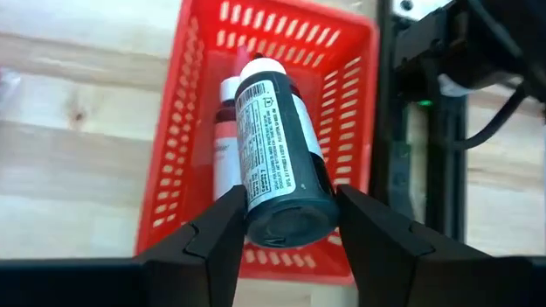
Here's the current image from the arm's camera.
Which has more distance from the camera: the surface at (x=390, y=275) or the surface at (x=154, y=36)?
The surface at (x=154, y=36)
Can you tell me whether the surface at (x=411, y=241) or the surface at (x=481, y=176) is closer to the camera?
The surface at (x=411, y=241)
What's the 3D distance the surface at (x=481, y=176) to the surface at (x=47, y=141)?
13.3 inches
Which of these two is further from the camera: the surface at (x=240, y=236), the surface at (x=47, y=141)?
The surface at (x=47, y=141)
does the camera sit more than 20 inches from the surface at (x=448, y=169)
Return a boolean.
False
